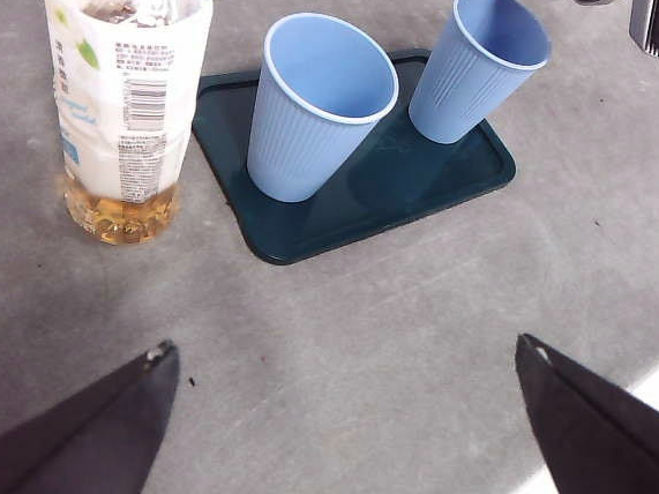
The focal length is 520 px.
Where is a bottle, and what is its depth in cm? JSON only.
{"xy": [128, 12], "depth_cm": 19.1}
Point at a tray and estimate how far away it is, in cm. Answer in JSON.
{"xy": [401, 177], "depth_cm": 42.9}
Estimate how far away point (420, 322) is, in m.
0.373
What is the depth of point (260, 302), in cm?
33.7
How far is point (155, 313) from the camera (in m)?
0.310
